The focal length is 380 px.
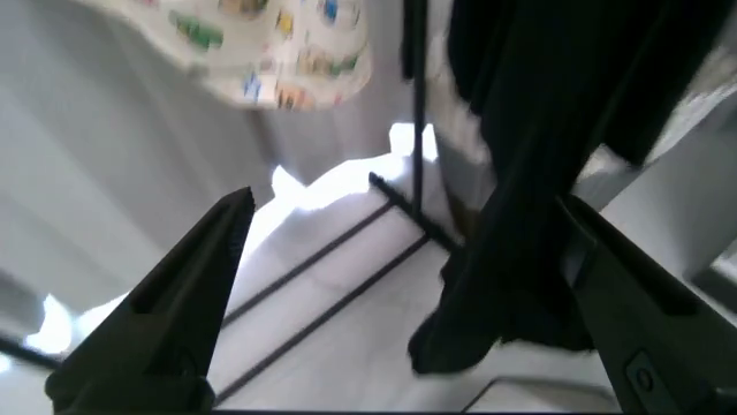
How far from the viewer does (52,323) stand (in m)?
0.822

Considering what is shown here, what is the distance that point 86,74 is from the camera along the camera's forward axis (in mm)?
622

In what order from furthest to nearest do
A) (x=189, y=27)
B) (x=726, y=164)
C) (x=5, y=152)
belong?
(x=726, y=164), (x=5, y=152), (x=189, y=27)

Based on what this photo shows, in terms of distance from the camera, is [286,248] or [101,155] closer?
[101,155]

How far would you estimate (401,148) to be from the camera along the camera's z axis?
1.072m

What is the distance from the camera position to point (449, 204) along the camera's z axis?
3.096 ft

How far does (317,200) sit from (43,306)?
2.179 feet

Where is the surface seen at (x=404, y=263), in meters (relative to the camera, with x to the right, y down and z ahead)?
(0.094, 0.126, 0.912)

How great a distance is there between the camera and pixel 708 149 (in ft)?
3.576

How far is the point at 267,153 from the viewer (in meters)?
0.958

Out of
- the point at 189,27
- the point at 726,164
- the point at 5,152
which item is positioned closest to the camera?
the point at 189,27

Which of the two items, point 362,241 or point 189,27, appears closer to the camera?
point 189,27

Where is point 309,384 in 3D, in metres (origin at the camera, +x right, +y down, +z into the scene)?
(-0.116, 0.349, 0.752)

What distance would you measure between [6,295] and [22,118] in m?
0.402

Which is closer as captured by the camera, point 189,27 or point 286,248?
point 189,27

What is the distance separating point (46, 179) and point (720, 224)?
1.544 meters

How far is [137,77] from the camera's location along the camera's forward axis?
2.209ft

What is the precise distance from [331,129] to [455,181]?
1.259 ft

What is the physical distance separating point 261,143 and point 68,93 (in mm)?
397

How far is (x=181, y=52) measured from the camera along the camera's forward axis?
0.383 m

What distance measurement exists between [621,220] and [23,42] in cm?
129.5

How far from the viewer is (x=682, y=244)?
0.930 meters

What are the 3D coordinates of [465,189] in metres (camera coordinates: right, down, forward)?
(0.218, -0.049, 0.814)
